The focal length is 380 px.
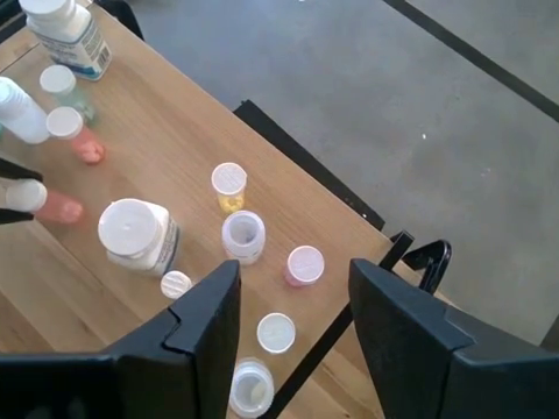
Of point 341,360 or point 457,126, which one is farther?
point 457,126

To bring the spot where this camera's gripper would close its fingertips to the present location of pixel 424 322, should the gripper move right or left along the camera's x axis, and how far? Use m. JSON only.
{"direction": "right", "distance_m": 0.020}

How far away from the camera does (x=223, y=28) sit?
5.368 ft

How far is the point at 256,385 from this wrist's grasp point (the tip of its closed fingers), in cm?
17.5

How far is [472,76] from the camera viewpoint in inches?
65.19

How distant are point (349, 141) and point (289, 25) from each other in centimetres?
61.5

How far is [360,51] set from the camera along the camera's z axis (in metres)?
1.65

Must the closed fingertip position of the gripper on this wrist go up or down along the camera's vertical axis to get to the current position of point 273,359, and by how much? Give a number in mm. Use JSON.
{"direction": "down", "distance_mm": 104}

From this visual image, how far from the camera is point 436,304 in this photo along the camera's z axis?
3.05 inches

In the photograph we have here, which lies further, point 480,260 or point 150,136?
point 480,260

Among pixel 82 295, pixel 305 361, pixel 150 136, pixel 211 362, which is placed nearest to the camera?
pixel 211 362

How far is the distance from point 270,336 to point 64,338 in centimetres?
30.1

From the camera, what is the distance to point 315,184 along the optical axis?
0.36 m

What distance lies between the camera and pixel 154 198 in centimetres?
34.3

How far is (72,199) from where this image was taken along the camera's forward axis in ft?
1.10

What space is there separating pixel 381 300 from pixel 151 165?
1.016 ft

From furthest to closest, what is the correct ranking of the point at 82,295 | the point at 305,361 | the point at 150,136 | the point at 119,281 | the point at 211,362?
the point at 82,295, the point at 150,136, the point at 119,281, the point at 305,361, the point at 211,362

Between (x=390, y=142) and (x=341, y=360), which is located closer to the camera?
(x=341, y=360)

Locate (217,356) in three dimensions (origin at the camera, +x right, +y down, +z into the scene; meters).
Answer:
(-0.012, 0.028, 0.071)

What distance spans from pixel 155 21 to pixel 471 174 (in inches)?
57.97

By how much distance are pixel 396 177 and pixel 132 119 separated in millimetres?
1272

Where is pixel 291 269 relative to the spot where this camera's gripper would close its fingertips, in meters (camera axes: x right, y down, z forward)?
(0.002, 0.024, 0.162)

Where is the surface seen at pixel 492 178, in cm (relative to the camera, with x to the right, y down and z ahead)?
(84.1, -12.2, 151.8)

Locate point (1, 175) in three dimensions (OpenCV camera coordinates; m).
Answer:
(-0.219, -0.027, 0.286)

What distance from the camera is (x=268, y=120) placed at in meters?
0.99

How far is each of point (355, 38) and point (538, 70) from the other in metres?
0.82

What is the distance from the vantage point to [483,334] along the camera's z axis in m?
0.07
